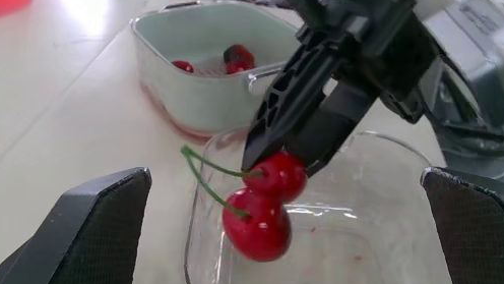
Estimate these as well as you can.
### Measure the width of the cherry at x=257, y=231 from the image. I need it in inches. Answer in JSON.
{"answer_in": 1.4}

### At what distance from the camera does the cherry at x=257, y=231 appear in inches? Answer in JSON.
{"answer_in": 7.5}

